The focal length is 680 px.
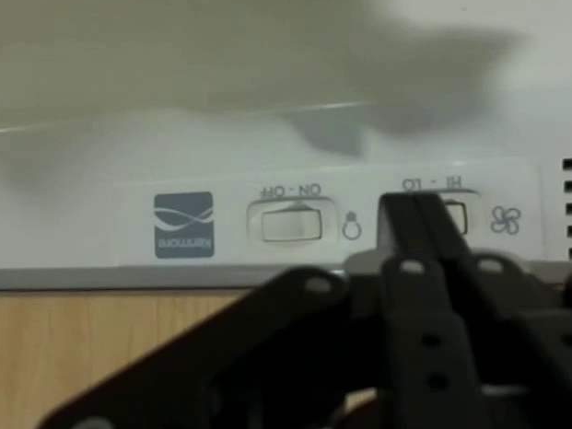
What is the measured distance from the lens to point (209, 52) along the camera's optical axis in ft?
0.666

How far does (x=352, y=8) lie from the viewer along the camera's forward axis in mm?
181

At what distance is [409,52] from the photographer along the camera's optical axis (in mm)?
195

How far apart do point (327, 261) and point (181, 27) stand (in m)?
0.087

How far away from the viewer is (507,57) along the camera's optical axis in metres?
0.194

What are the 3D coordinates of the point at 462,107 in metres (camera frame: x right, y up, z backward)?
(0.055, 0.034, -0.209)

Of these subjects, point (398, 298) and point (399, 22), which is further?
point (399, 22)

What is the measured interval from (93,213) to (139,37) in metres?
0.077

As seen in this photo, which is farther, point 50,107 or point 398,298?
point 50,107

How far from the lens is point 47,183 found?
0.255 m

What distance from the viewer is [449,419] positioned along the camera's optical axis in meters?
0.081

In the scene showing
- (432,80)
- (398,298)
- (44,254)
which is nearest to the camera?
(398,298)

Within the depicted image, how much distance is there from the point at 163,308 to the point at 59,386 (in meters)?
0.049

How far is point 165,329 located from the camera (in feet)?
0.750

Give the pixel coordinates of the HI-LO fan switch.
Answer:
[459,217]

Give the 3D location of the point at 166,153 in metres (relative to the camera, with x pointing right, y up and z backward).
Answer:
(-0.043, 0.022, -0.240)

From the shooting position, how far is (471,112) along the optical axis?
0.208 m
